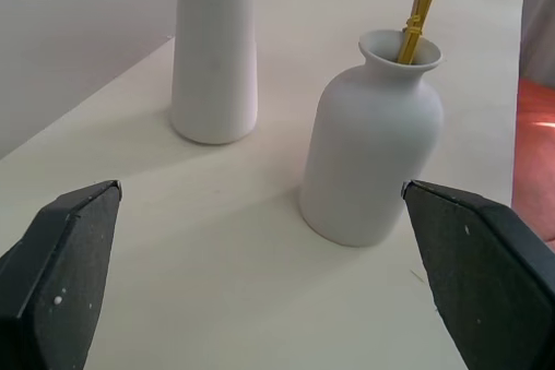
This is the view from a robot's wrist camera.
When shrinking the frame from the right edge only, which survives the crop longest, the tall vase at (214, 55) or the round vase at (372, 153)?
the tall vase
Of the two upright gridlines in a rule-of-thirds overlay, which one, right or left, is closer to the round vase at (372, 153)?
right
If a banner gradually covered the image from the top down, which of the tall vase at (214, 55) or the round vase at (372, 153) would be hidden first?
the tall vase
